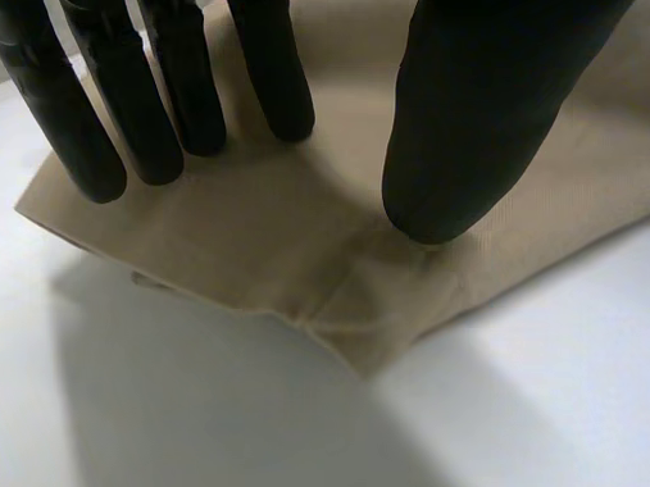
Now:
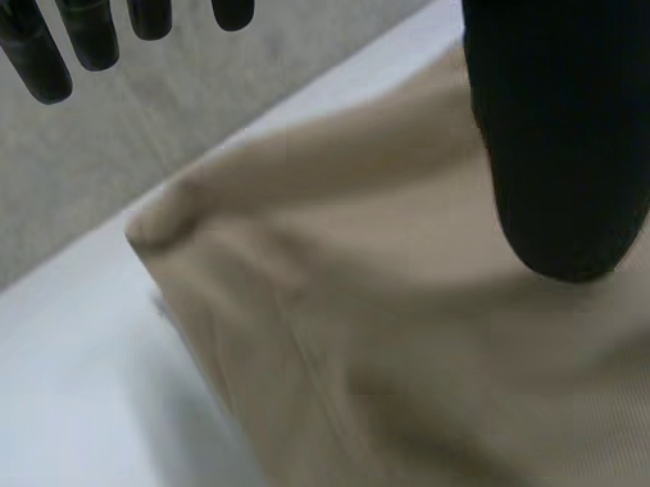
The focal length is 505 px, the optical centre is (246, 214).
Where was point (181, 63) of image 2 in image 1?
out of view
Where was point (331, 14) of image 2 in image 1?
out of view
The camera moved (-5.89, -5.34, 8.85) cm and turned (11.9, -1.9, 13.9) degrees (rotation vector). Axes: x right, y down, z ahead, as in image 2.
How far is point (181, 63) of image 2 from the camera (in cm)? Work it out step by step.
Match in image 1: out of view, so can't triangulate
Depth ≈ 63.4 cm
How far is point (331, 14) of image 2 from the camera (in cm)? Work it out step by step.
Match in image 1: out of view, so can't triangulate
Depth ≈ 71.7 cm
